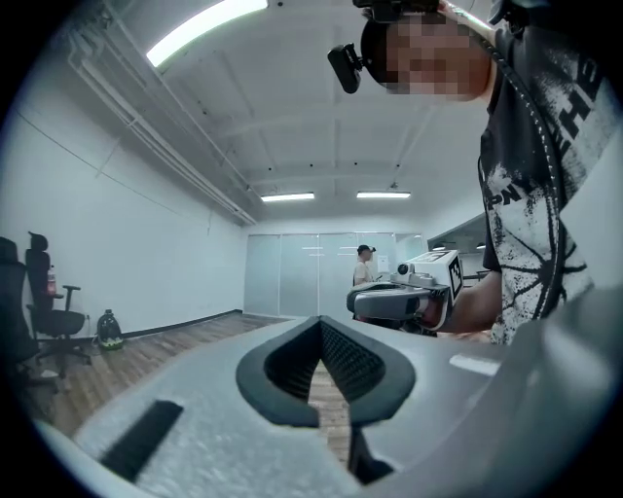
The distance between the lens and the surface at (274, 298) is 4.02 m.
The camera is separated from the surface at (248, 296) by 4.06 m.
From the lens, the surface at (243, 285) is about 4.14 m away.
Measured point to point, the surface at (233, 201) and the surface at (264, 150) are 1.42 m apart.
Comparing the surface at (233, 201) with the surface at (416, 203), the nearer to the camera is the surface at (233, 201).
Relative to the camera, the surface at (433, 169) sits at a depth of 3.12 m.
Relative to the camera, the surface at (264, 150) sits at a depth of 2.91 m.
